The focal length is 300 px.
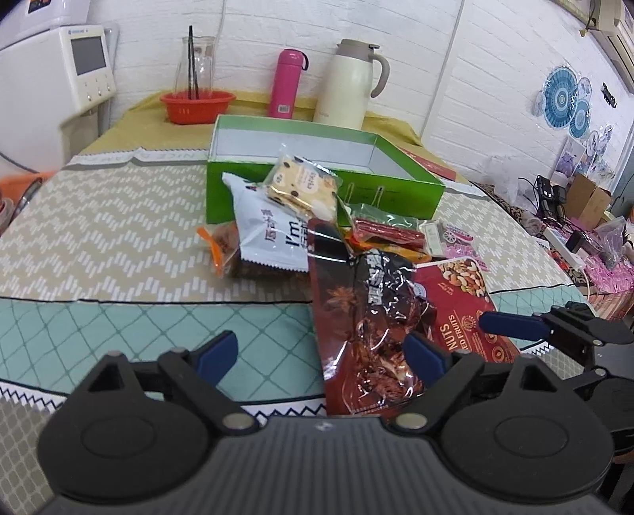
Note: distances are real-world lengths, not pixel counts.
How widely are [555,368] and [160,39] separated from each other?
1.005m

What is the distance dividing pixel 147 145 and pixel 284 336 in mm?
447

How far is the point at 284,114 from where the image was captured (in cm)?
67.5

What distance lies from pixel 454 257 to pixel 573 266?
718 millimetres

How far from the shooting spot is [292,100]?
2.175 feet

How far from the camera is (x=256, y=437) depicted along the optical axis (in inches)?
2.08

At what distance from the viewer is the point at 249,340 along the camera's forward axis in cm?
19.9

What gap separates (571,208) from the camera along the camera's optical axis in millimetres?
1126

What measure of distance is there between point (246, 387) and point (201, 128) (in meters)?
0.552

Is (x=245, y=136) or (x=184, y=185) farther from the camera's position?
(x=245, y=136)

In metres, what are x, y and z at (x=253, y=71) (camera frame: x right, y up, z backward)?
(-0.195, 0.508, -0.643)

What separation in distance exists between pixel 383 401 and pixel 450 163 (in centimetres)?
102.1

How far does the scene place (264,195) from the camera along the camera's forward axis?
21.9 cm

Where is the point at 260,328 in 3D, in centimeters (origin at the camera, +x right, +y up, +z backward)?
(-4.9, -4.7, -20.9)

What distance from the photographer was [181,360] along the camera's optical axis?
83 millimetres

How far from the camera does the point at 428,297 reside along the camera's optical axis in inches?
9.22

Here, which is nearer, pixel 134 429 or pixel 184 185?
pixel 134 429

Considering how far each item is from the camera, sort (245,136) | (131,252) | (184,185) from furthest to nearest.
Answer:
1. (245,136)
2. (184,185)
3. (131,252)

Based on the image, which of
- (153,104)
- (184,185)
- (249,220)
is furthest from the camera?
(153,104)

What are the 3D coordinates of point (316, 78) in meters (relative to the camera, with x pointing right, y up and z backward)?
(-0.027, 0.509, -0.698)

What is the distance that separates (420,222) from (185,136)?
461 mm

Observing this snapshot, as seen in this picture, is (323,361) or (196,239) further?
(196,239)

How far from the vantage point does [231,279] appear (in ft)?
0.783
